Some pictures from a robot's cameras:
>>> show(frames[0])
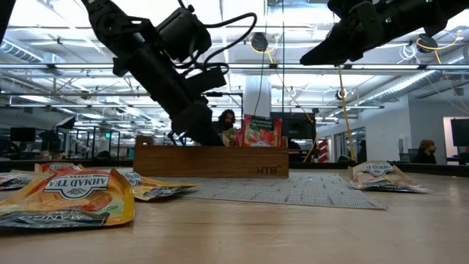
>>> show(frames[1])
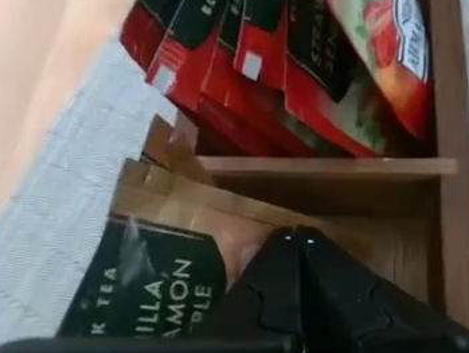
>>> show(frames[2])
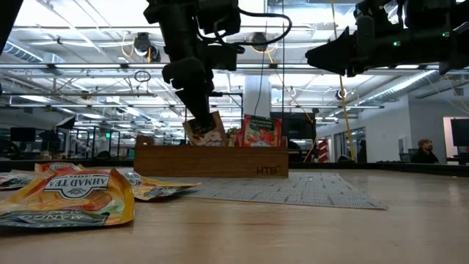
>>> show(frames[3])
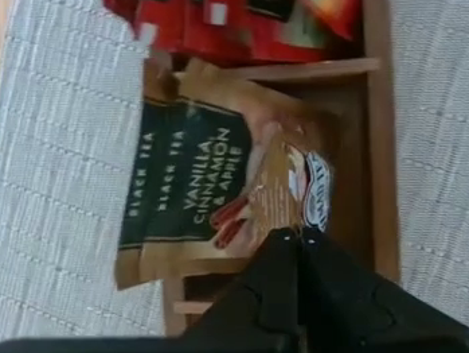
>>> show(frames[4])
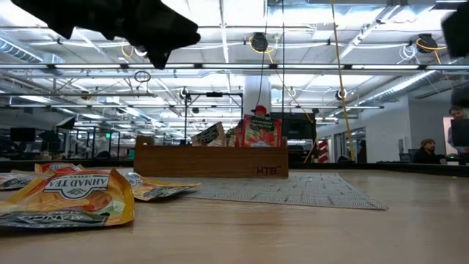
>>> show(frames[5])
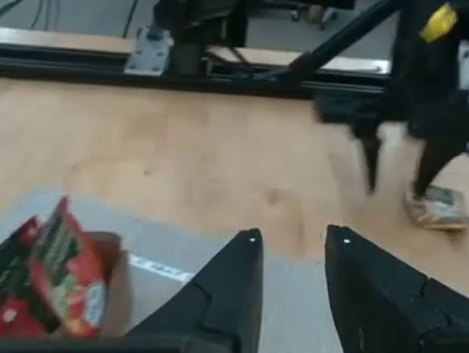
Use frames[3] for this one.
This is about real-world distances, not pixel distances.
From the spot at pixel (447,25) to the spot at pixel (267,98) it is 3.7 inches.
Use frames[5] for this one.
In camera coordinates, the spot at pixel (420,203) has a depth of 17.1 inches.
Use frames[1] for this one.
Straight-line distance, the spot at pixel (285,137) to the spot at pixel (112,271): 1.9 inches.
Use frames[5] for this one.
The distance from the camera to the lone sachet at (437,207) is 17.0 inches.
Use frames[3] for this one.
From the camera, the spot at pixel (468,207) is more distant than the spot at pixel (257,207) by 1.8 inches.
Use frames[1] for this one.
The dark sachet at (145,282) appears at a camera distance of 3.4 inches.
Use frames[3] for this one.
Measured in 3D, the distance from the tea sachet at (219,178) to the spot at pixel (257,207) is 0.5 inches.
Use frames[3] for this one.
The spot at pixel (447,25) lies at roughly 6.7 inches from the camera.
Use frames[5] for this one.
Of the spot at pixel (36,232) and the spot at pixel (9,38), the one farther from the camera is the spot at pixel (9,38).
